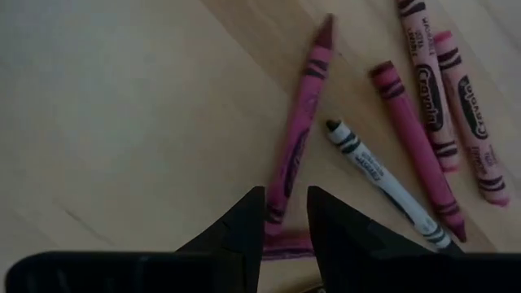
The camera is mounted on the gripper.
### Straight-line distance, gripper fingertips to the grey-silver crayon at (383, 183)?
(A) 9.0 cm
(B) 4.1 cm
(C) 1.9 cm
(B)

